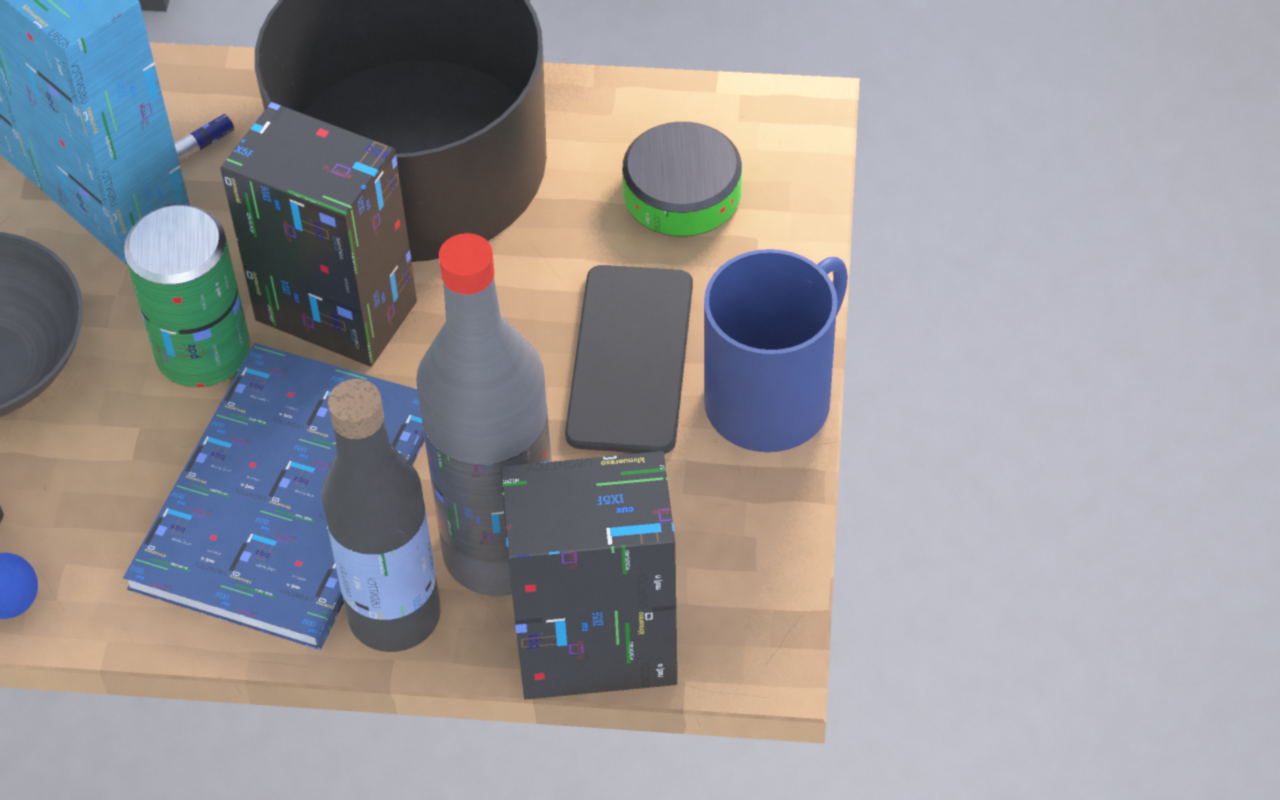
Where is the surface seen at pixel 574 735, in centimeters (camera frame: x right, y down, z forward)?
(-6.6, 33.7, 257.8)

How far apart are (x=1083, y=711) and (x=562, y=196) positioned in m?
1.00

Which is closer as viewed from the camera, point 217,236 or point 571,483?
point 571,483

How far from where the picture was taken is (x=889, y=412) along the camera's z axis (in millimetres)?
2803

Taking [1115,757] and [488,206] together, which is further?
[1115,757]

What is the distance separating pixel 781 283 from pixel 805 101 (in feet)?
0.81

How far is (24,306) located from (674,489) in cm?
47.5

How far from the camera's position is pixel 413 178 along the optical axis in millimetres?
1738

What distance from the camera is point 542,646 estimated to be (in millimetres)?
1554

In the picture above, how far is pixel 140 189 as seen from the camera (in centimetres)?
177.7

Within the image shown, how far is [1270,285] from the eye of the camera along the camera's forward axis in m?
2.90

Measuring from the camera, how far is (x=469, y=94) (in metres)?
1.90

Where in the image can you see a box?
(592,574)

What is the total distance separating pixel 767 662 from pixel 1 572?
48.6 cm

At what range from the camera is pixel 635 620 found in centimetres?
154.0

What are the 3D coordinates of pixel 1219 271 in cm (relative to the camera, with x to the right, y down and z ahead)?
(65.6, -14.6, 290.9)

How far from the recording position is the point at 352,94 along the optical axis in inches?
74.92

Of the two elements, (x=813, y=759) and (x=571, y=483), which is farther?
(x=813, y=759)
